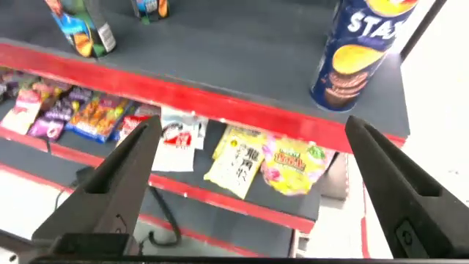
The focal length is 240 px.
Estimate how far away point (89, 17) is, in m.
0.332
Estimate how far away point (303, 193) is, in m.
0.690
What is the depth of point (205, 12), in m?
0.482
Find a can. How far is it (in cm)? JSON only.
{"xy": [368, 19], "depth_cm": 21.9}
